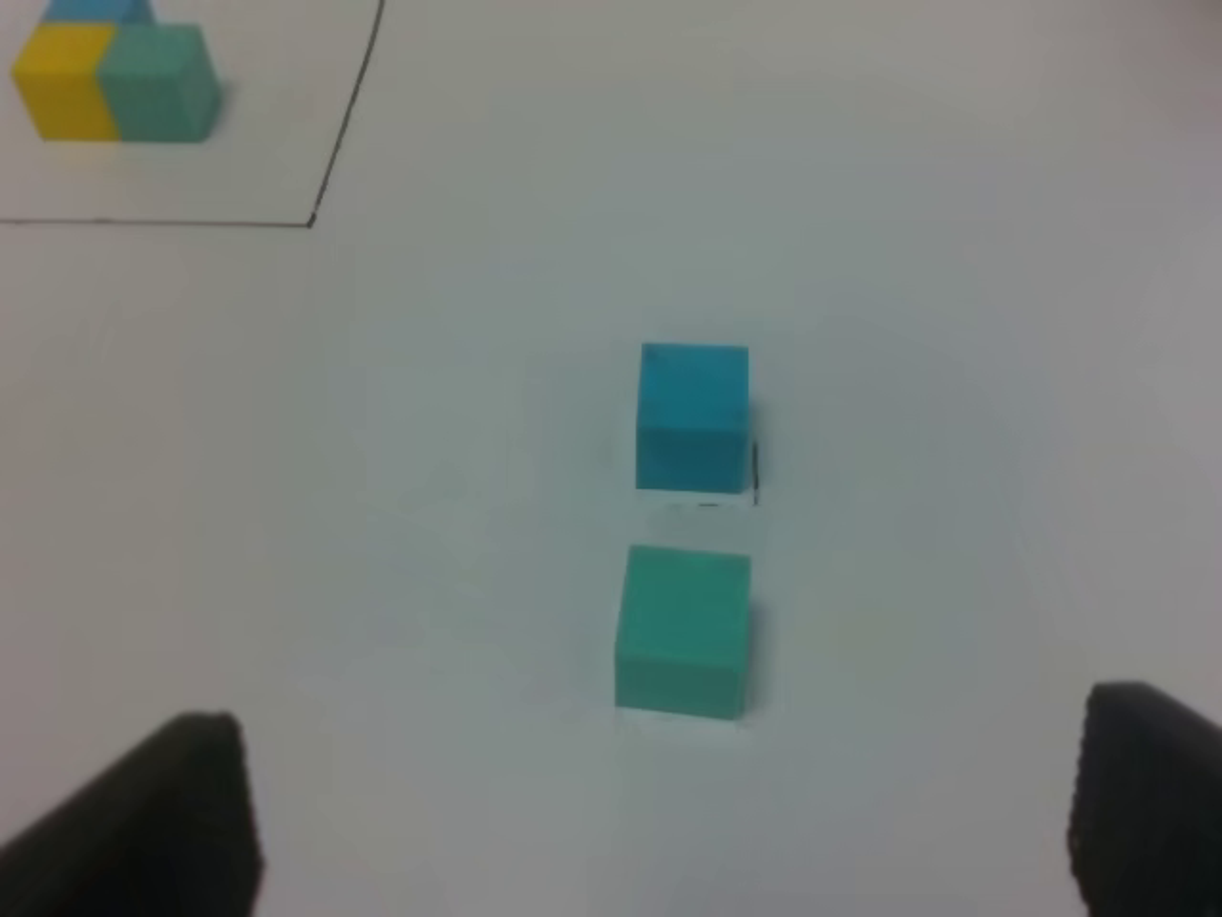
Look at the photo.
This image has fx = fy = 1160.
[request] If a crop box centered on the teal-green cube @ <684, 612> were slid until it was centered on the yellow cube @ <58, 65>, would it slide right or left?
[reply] left
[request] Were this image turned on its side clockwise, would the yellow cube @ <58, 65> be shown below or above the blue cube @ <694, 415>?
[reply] above
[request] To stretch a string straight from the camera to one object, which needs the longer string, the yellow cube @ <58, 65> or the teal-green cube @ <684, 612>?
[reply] the yellow cube
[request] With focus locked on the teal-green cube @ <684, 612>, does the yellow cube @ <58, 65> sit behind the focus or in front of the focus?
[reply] behind the focus
